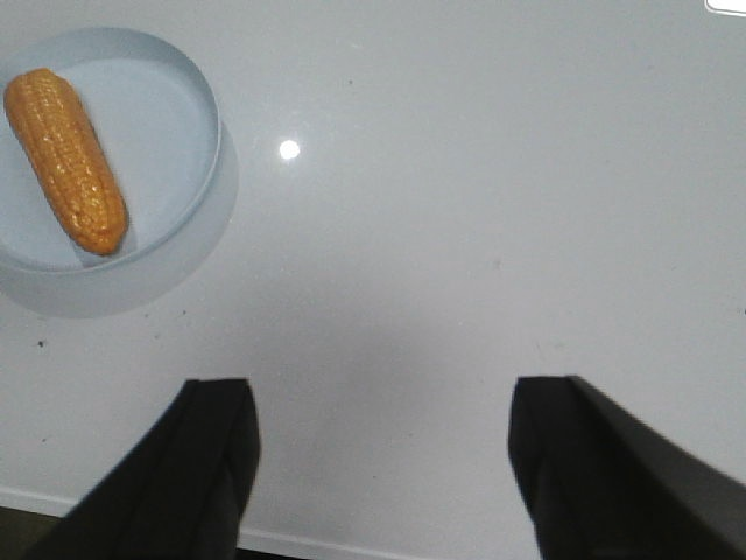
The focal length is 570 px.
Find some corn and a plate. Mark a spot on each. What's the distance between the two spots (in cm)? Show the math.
Corn: at (44, 111), depth ≈ 35.8 cm
Plate: at (148, 99), depth ≈ 41.1 cm
Gap in the image plane ≈ 4.9 cm
Depth gap = 41.1 − 35.8 = 5.3 cm
Distance = √(gap in the image plane² + depth gap²) = √(4.9² + 5.3²) = 7.2 cm
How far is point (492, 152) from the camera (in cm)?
39.1
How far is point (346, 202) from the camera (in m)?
0.38
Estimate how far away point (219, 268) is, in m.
0.37
